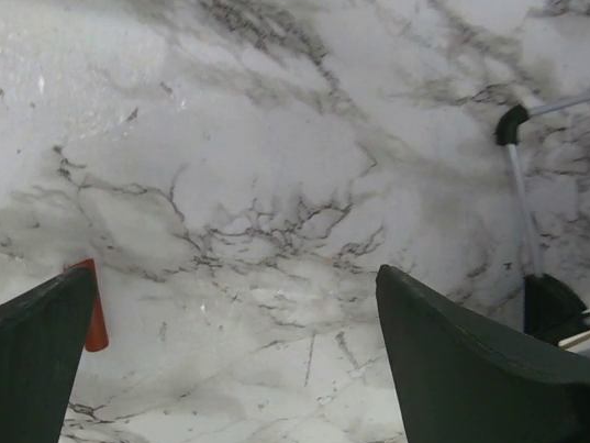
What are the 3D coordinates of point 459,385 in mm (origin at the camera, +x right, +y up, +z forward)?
(31, -31, 92)

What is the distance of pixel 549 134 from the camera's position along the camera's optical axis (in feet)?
0.995

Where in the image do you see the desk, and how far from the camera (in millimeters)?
(226,145), 227 millimeters

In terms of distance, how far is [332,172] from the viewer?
25.0cm

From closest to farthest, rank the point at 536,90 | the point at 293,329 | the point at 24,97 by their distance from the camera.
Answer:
the point at 24,97
the point at 293,329
the point at 536,90

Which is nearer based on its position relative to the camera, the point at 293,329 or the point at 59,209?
the point at 59,209

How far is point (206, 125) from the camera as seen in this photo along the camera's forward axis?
0.726 ft

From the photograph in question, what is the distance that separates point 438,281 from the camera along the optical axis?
0.288 m

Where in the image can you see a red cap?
[97,316]

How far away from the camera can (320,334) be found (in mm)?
263

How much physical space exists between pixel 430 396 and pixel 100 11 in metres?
0.193

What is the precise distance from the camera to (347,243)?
0.261 meters

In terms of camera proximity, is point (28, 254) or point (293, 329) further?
point (293, 329)

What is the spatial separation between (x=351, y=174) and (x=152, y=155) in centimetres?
10.3

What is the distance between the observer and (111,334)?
0.720 feet

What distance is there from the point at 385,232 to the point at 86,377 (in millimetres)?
171

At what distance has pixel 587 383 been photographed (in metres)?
0.064

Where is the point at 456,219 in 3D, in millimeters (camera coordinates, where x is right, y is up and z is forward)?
(94, 1, 286)
